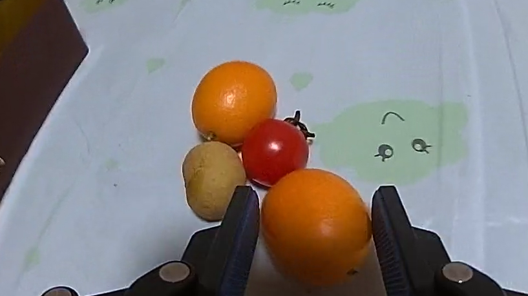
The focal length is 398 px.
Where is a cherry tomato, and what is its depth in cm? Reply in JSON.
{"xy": [273, 152], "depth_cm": 14.6}
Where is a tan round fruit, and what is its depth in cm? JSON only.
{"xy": [208, 179], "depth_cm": 13.9}
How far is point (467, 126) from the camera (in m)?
0.164
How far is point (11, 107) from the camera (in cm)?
17.4
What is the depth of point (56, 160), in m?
0.179
